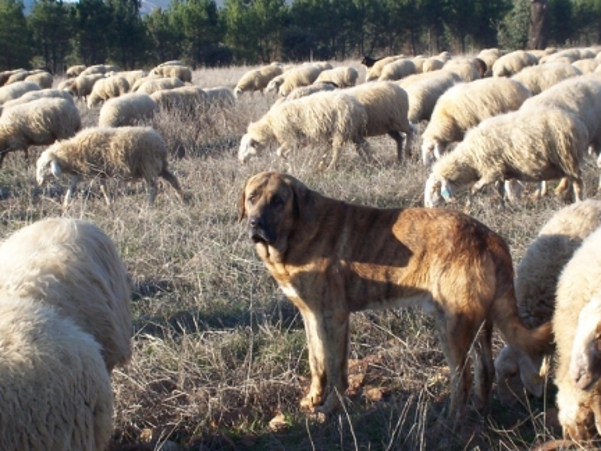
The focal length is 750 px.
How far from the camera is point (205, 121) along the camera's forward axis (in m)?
16.5

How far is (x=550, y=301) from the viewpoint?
5.06 m

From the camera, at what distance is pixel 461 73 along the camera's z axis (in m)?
21.3

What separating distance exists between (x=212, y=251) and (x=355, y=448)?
3.43 meters

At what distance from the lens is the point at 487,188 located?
10.3 m

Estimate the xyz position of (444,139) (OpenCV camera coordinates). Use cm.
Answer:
(228, -135, 1191)

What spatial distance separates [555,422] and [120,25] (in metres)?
49.9

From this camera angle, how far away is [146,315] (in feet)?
20.8

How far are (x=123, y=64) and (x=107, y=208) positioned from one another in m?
43.7

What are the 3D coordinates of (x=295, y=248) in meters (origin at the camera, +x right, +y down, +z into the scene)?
(-0.03, 0.15, 4.87)

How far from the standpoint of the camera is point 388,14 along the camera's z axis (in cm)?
5574

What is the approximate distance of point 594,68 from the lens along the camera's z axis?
20272mm

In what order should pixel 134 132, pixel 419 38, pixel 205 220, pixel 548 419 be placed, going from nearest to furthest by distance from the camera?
pixel 548 419 < pixel 205 220 < pixel 134 132 < pixel 419 38

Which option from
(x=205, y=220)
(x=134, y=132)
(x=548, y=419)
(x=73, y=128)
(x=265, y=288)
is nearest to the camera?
(x=548, y=419)

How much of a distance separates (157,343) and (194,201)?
477 cm

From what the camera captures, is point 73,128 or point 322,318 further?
point 73,128

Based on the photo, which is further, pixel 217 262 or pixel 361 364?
pixel 217 262

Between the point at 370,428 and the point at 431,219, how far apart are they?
1.34 meters

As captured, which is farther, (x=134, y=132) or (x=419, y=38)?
(x=419, y=38)

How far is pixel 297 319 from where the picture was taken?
20.0 ft

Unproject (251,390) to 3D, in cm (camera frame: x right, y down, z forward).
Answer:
(-33, 109, 497)

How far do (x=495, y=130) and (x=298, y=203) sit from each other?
4.90 meters

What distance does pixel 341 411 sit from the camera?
478 cm
